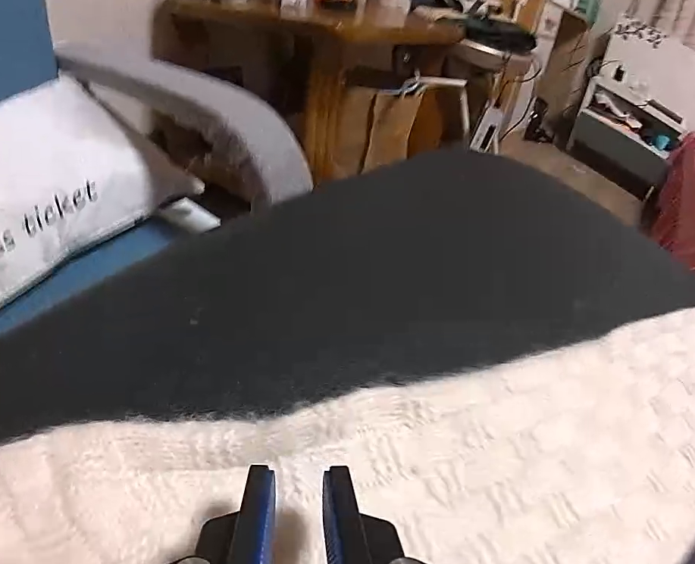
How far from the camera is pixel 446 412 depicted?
184mm

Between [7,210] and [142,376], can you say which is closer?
[142,376]

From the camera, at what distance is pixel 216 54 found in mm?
1097

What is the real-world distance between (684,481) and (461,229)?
0.693ft

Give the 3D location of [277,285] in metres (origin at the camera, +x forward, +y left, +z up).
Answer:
(0.238, 0.036, -0.002)

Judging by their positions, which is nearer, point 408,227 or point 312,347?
point 312,347

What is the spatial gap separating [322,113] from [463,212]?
666mm

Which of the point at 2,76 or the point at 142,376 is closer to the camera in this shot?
the point at 142,376

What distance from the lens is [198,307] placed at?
0.217 meters

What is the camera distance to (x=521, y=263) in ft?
0.972

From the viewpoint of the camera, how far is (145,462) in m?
0.132

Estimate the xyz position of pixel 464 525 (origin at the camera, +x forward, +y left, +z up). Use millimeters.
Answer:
(143, -43, -82)

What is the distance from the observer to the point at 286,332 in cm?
21.3

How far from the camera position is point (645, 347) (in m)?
0.252

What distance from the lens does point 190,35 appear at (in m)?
1.043

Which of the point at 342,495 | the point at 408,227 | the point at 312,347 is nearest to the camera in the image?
the point at 342,495

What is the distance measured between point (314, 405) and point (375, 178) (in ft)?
0.716

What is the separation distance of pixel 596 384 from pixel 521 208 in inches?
7.11

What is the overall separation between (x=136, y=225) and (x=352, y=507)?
555 millimetres

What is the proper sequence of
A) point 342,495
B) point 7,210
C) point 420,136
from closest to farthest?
point 342,495 → point 7,210 → point 420,136

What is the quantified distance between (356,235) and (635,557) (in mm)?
229

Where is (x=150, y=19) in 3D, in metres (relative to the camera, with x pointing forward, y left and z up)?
(0.957, 0.456, 0.676)

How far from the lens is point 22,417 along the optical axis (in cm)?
15.1
